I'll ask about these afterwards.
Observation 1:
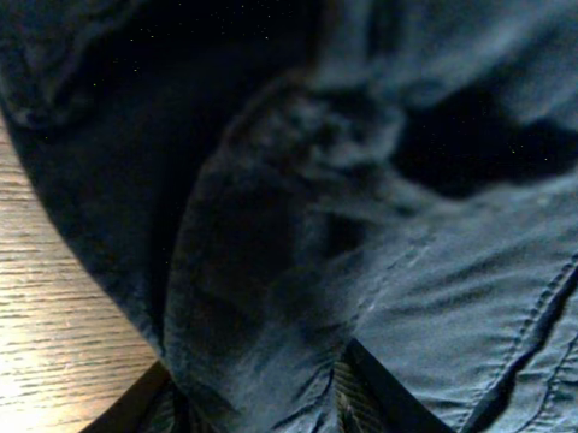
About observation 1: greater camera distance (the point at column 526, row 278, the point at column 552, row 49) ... the point at column 526, row 278
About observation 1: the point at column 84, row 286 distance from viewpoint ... 8 cm
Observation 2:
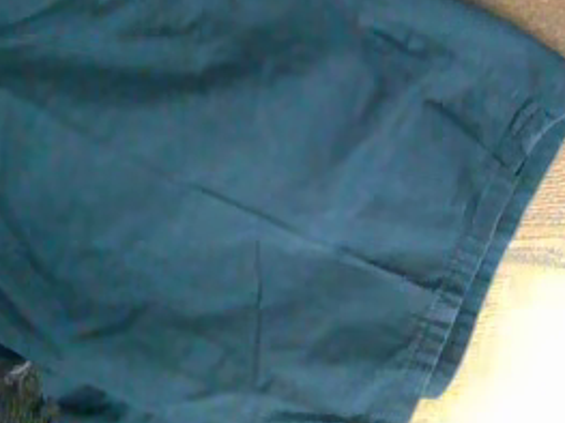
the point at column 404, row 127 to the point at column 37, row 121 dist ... 19 cm
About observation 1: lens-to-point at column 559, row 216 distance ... 9 cm
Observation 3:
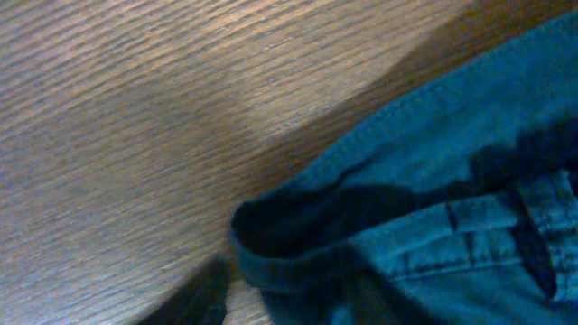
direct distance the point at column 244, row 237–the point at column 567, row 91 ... 12 cm
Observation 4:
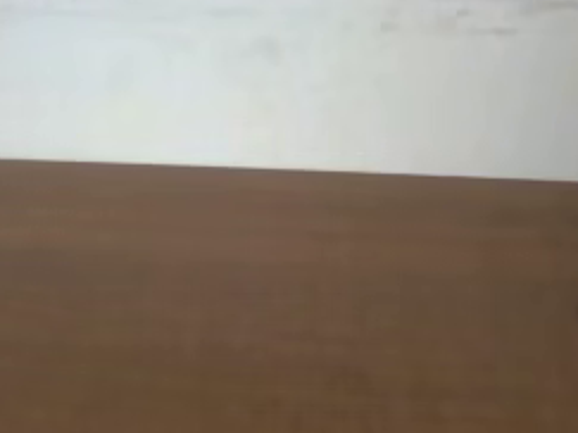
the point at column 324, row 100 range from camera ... 61 cm
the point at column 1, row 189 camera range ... 60 cm
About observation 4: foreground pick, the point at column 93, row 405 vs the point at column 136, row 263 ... the point at column 93, row 405
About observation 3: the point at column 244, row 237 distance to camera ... 9 cm
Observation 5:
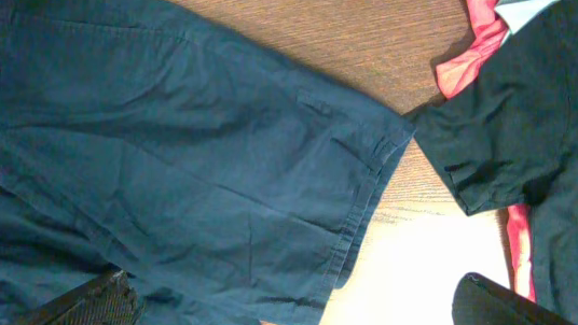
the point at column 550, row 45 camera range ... 33 cm
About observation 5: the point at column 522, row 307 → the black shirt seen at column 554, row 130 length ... 35 cm
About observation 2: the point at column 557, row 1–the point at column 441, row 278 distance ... 16 cm
